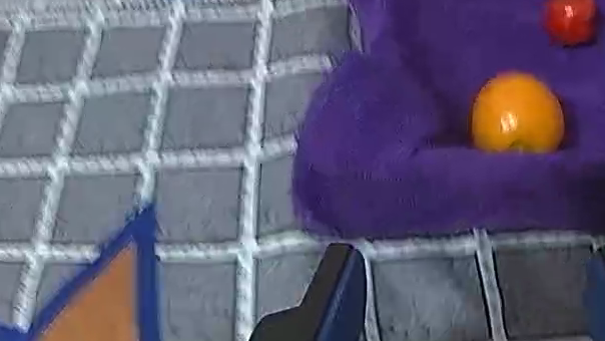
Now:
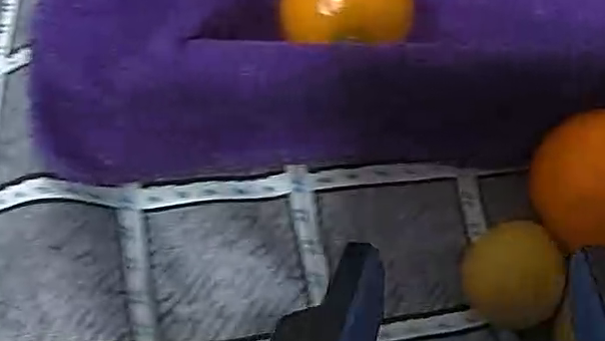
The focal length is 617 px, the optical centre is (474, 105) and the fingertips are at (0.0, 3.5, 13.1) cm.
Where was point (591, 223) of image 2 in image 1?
out of view
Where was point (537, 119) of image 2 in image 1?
out of view
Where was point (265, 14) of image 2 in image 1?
[460, 128]
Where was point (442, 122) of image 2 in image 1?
[584, 205]
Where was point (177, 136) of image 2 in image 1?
[403, 212]
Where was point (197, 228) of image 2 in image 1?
[410, 271]
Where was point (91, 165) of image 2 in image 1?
[338, 227]
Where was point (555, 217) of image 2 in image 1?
out of view
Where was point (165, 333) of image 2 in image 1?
out of view
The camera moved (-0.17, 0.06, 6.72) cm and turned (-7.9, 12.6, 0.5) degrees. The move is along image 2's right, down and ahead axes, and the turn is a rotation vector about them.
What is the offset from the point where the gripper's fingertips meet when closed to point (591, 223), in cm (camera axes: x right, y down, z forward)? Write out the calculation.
Same point in image 1: out of view, so can't triangulate
Depth ≈ 13.2 cm
Right of the camera = (x − centre x) × depth / focal length = (591 − 474) × 13.2 / 617 = 2.5 cm
Down from the camera = (y − centre y) × depth / focal length = (223 − 105) × 13.2 / 617 = 2.5 cm
Offset = (right, down, depth) − fingertips = (2.5, 2.5, 13.2) − (0.0, 3.5, 13.1) = (2.5, -1.0, 0.1) cm
Would closing now pinch that exact spot? maybe
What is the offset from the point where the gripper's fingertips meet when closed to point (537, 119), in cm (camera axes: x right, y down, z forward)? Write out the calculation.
Same point in image 1: out of view, so can't triangulate
Depth ≈ 14.9 cm
Right of the camera = (x − centre x) × depth / focal length = (537 − 474) × 14.9 / 617 = 1.5 cm
Down from the camera = (y − centre y) × depth / focal length = (119 − 105) × 14.9 / 617 = 0.3 cm
Offset = (right, down, depth) − fingertips = (1.5, 0.3, 14.9) − (0.0, 3.5, 13.1) = (1.5, -3.2, 1.8) cm
Would closing now pinch that exact spot? no
